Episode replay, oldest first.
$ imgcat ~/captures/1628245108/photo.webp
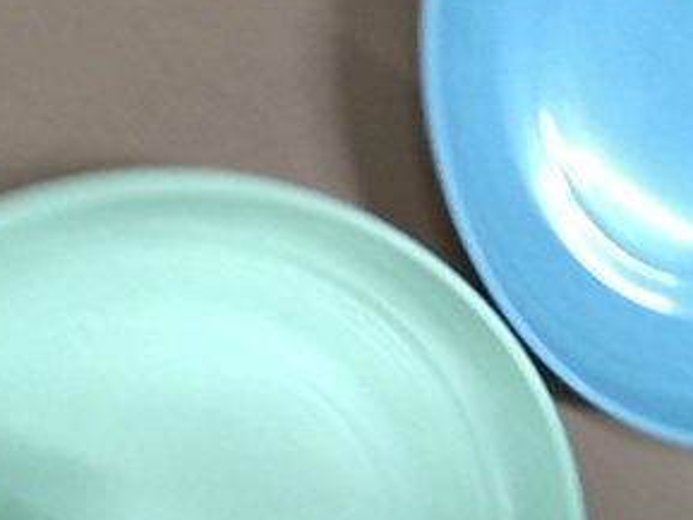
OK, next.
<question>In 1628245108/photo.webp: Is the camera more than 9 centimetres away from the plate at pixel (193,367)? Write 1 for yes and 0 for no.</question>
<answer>1</answer>
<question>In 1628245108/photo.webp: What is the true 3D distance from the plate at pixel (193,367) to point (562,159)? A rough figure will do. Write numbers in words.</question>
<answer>eleven centimetres</answer>
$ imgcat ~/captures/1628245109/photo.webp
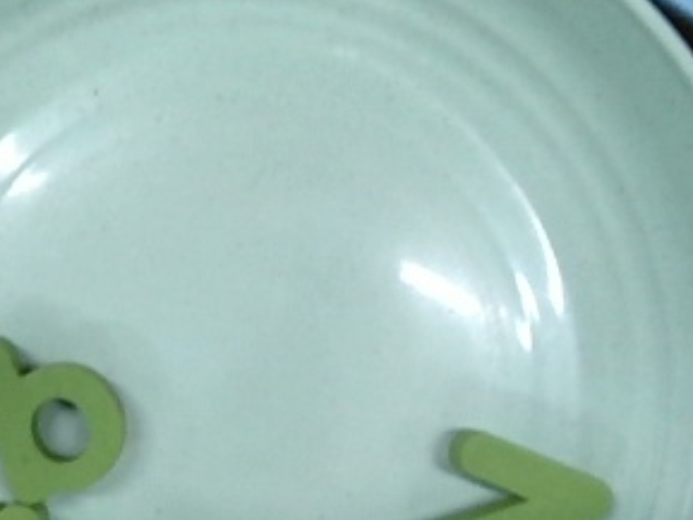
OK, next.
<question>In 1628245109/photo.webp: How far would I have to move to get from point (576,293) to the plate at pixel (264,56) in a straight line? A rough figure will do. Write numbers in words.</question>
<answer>eight centimetres</answer>
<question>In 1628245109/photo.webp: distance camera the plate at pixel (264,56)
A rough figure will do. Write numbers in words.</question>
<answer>eighteen centimetres</answer>
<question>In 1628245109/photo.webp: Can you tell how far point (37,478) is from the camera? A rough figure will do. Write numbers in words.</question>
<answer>sixteen centimetres</answer>
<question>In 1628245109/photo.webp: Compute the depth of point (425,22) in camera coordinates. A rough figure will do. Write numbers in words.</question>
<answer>eighteen centimetres</answer>
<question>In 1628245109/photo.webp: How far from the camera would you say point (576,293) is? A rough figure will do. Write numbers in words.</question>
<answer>nineteen centimetres</answer>
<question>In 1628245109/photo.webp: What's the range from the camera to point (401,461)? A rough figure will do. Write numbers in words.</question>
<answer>eighteen centimetres</answer>
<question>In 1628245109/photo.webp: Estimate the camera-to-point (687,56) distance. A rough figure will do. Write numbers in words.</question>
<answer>seventeen centimetres</answer>
